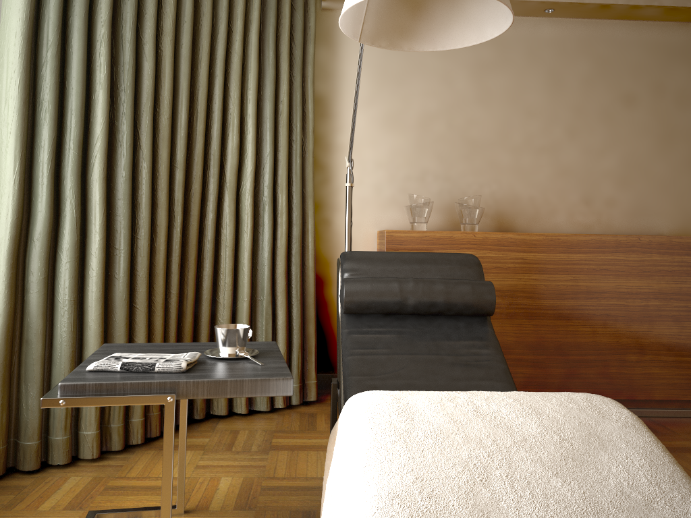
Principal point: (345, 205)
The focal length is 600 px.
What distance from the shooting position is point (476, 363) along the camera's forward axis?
2.02m

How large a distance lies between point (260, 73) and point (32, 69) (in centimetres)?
108

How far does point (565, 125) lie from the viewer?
3.46 meters

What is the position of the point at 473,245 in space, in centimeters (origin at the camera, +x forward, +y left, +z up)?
(295, -63, -20)

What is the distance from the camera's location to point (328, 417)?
2.82 m

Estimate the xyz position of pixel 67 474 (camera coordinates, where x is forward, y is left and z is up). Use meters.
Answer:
(2.10, 0.98, -0.95)

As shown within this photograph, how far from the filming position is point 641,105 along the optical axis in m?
3.48

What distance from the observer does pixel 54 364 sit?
2.16m

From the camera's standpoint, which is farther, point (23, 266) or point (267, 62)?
point (267, 62)

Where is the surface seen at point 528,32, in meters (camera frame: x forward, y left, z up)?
(3.48, -1.07, 1.01)

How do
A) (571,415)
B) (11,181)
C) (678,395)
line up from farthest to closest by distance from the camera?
(678,395) → (11,181) → (571,415)

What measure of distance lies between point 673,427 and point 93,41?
3.05m

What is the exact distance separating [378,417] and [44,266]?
59.4 inches

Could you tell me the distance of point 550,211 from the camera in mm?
3421

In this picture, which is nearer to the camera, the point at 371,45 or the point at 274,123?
the point at 371,45

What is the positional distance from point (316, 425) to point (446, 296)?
1001mm

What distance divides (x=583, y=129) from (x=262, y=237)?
1.96 meters

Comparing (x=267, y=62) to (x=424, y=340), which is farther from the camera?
(x=267, y=62)

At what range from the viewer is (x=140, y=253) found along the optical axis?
2.40 metres

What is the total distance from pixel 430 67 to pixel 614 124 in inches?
44.3

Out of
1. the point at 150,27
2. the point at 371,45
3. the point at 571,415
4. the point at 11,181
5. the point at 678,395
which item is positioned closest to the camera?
the point at 571,415

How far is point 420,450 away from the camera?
3.54ft

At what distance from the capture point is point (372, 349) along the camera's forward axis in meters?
2.06
